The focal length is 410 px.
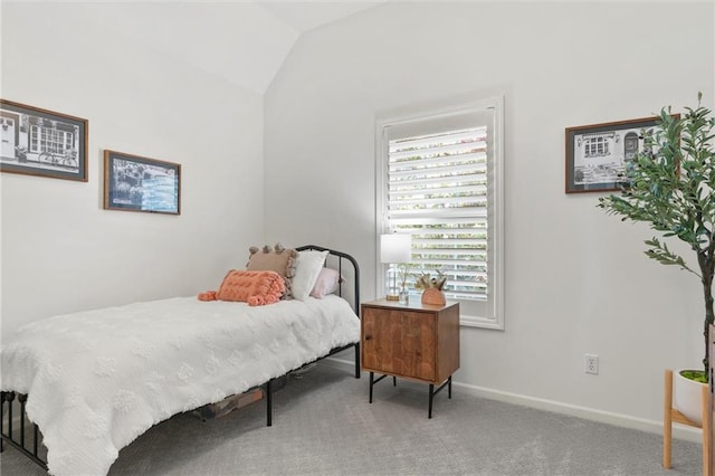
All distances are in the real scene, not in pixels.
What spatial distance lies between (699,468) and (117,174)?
393 centimetres

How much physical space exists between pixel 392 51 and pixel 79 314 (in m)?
2.94

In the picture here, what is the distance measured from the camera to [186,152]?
3531mm

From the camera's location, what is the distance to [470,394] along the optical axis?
9.98ft

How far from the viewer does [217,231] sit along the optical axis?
3818 millimetres

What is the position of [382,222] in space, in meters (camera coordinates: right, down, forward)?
(0.21, -0.13, 3.46)

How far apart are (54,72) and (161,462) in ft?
8.17

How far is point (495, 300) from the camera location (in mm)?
2959

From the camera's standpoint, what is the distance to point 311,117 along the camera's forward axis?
3914 millimetres

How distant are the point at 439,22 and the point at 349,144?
1.20 metres

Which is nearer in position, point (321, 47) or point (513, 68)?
point (513, 68)

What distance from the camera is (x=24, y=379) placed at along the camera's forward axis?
1911mm

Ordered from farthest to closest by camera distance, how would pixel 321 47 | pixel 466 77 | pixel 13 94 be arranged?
pixel 321 47, pixel 466 77, pixel 13 94

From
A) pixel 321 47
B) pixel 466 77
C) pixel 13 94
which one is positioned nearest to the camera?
pixel 13 94

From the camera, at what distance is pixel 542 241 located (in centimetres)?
280

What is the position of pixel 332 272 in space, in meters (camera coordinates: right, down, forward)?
(-0.21, 0.29, 3.46)

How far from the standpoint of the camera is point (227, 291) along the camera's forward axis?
2.93 m

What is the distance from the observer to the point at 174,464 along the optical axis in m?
2.11

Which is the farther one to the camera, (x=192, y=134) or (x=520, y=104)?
(x=192, y=134)

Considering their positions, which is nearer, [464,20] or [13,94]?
[13,94]

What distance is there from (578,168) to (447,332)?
4.48 ft

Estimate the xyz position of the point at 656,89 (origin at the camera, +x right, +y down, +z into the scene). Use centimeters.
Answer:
(179, -88, 246)

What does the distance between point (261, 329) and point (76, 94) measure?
2.04 metres
